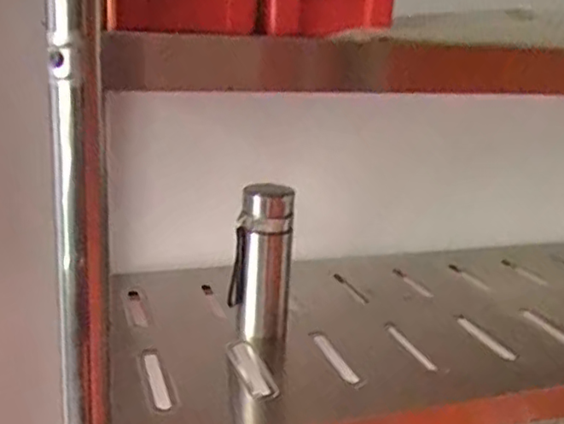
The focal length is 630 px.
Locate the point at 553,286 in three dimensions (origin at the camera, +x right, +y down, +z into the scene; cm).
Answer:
(47.0, 12.9, 110.3)

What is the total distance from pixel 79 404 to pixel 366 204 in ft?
2.497

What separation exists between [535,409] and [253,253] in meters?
0.382

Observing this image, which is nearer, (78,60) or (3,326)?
(78,60)

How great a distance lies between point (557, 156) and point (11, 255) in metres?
1.003

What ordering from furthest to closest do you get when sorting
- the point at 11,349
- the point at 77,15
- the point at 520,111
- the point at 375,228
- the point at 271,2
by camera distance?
the point at 375,228 → the point at 520,111 → the point at 11,349 → the point at 271,2 → the point at 77,15

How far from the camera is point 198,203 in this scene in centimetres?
91.6

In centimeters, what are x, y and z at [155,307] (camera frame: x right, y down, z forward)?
(-19.3, 14.5, 95.3)

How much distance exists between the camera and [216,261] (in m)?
1.048

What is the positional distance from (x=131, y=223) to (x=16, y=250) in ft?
0.570

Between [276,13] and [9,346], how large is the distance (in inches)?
25.12

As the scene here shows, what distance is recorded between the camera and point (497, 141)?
1179mm

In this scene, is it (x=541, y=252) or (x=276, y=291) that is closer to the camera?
(x=276, y=291)

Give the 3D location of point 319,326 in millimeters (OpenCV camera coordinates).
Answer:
(50, 155, 848)

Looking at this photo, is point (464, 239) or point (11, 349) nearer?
point (11, 349)

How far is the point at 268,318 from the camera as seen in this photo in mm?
816

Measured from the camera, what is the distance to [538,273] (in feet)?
3.774

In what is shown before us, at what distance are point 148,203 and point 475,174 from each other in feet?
2.243

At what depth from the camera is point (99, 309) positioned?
52.2 cm

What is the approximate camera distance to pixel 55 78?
1.443ft

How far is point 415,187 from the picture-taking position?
4.007 feet

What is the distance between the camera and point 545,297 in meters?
1.069

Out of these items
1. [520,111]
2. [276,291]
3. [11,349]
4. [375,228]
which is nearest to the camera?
[276,291]
